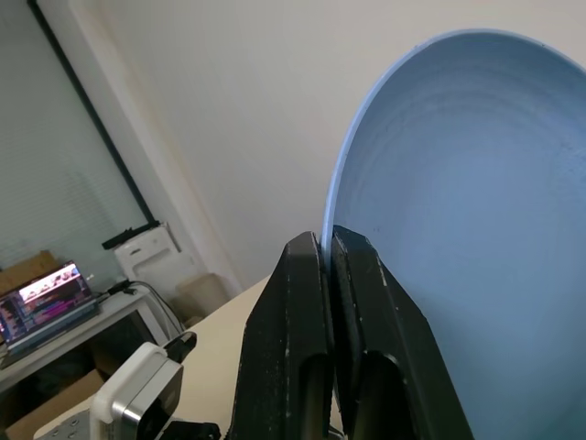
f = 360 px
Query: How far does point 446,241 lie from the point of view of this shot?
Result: 132 mm.
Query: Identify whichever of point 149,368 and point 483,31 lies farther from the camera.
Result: Point 149,368.
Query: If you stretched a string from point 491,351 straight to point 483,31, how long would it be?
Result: 113 mm.
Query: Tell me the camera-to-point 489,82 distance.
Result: 138 mm.
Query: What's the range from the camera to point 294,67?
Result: 819 mm.
